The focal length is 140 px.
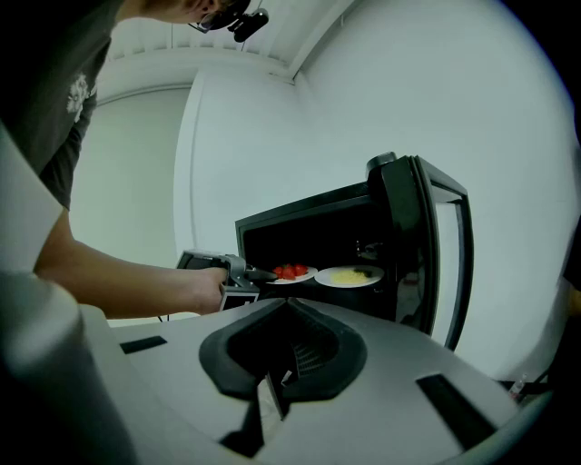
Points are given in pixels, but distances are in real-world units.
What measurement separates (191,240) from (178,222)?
0.112 m

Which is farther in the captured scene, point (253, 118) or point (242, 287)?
point (253, 118)

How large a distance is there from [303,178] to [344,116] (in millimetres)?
562

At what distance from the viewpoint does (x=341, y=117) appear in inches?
31.88

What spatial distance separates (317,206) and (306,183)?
2.657 feet

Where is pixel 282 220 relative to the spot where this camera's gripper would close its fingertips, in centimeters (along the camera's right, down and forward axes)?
(-0.7, -7.2, 16.6)

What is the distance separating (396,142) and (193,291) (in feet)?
3.296

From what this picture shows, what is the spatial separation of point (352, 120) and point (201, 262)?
3.740ft

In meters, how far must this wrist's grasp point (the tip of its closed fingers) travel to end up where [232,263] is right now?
0.122

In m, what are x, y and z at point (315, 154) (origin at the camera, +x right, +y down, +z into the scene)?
(0.215, -0.625, 1.054)

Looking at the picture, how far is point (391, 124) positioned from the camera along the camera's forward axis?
1.846 ft

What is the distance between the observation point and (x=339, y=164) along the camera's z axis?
0.907 meters

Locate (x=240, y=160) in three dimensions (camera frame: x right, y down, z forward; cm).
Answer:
(-30.8, -43.3, 77.8)

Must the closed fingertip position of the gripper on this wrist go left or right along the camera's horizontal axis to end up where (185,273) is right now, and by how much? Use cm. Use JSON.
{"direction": "left", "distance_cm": 12.6}

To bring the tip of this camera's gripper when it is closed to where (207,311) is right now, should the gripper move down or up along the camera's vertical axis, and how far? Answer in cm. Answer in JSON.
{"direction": "down", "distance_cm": 4.5}

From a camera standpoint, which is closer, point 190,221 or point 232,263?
point 232,263

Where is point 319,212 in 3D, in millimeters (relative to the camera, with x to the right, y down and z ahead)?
(49, -30, 227)

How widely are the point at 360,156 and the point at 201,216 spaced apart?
1.022 metres

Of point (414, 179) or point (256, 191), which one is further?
point (256, 191)

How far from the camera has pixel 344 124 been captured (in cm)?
81.0

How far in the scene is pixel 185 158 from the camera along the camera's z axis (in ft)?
2.040

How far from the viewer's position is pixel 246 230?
1.124ft

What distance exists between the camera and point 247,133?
2.671 feet

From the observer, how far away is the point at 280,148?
914mm

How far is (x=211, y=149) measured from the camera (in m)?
0.705

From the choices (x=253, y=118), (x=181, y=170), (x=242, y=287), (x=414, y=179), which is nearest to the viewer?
(x=414, y=179)

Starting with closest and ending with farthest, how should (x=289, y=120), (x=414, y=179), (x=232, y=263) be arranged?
(x=414, y=179), (x=232, y=263), (x=289, y=120)
